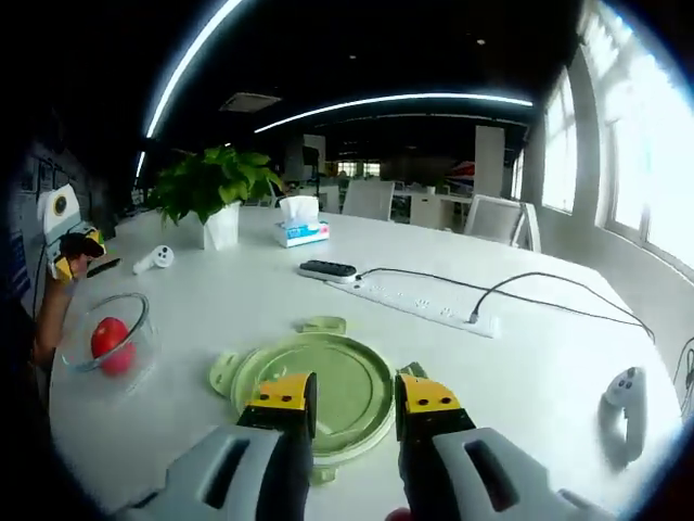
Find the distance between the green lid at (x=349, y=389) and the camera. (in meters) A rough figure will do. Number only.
0.19
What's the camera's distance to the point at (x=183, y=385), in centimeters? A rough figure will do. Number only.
17
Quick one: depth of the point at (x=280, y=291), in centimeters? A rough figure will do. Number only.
38
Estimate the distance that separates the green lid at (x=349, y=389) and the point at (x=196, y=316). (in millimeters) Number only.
261
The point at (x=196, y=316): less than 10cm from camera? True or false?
False
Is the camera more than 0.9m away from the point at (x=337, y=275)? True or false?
False
